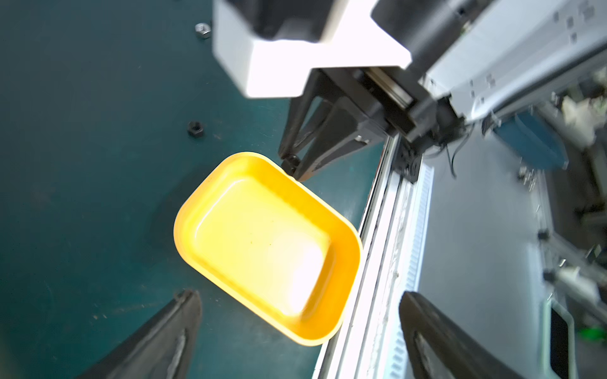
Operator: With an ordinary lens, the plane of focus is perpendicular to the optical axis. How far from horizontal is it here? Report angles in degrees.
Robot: 28°.
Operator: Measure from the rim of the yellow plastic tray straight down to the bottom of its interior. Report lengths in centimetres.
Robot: 6.2 centimeters.
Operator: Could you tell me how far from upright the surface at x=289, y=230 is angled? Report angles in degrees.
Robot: 89°.
